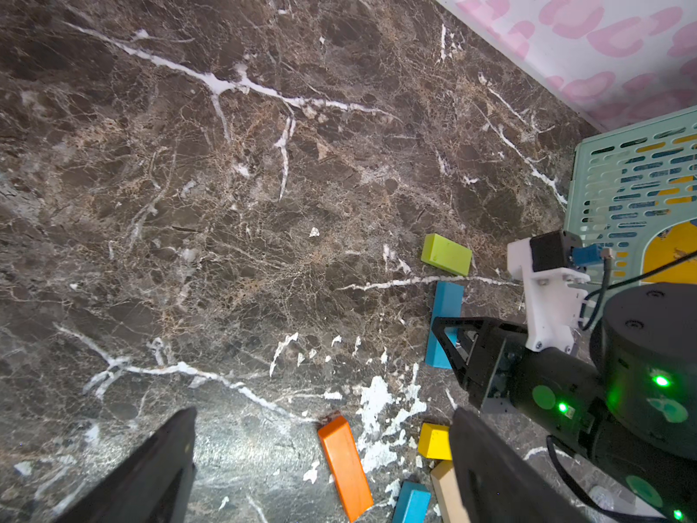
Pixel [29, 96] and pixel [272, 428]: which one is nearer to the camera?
pixel [29, 96]
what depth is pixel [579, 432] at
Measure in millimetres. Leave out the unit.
198
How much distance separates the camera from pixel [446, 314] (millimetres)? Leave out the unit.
341
